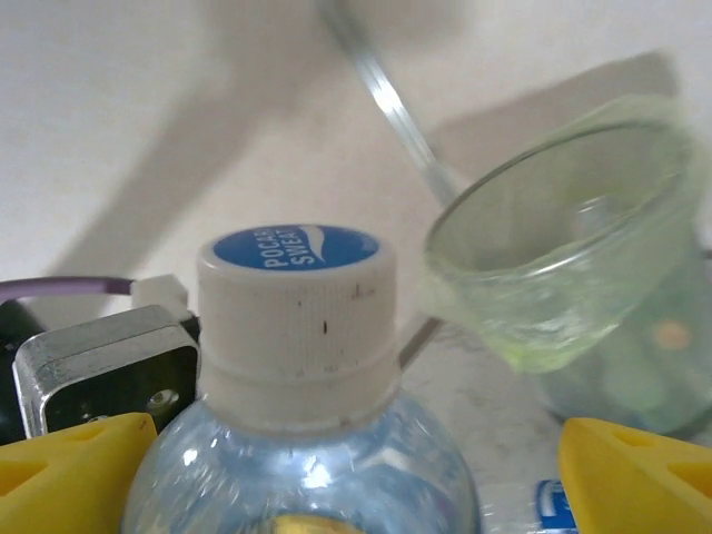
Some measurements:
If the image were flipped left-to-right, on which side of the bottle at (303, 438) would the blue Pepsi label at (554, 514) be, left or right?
left
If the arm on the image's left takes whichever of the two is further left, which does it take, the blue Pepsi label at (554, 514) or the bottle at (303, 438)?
the bottle
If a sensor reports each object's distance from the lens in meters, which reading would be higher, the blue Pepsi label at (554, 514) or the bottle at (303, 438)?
the blue Pepsi label
